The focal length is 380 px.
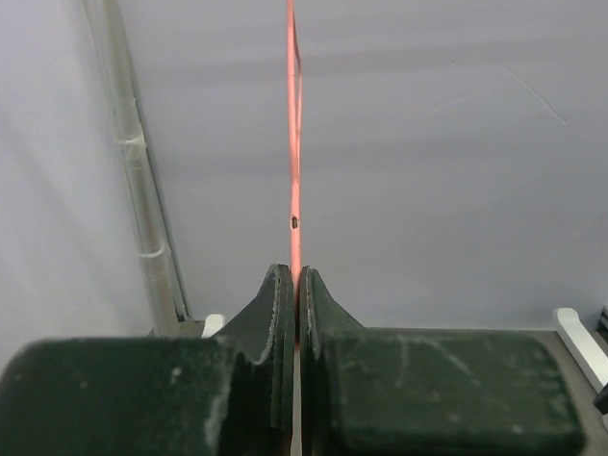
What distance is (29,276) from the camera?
38.3cm

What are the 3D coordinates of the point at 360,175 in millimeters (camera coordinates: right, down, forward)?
(82, -77, 553)

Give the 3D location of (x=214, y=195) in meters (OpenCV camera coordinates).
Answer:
(-0.140, -0.050, 0.589)

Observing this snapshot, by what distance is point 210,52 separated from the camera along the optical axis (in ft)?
1.637

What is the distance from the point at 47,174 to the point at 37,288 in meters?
0.123

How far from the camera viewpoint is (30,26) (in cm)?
38.8

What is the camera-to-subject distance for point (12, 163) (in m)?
0.365

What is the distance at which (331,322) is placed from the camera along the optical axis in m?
0.088

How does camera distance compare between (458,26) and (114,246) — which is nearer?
(458,26)

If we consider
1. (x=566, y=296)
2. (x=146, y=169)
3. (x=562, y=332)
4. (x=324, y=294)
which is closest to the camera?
(x=324, y=294)

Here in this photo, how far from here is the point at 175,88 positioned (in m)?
0.523

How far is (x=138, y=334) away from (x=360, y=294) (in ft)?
1.188

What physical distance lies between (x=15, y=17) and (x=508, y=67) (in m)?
0.557

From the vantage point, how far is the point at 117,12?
0.264 metres

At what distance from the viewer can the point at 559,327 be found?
22.21 inches

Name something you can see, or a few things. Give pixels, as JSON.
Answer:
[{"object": "hanger", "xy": [294, 140]}]

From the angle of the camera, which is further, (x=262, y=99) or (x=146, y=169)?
(x=262, y=99)

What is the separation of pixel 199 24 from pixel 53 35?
0.547 ft
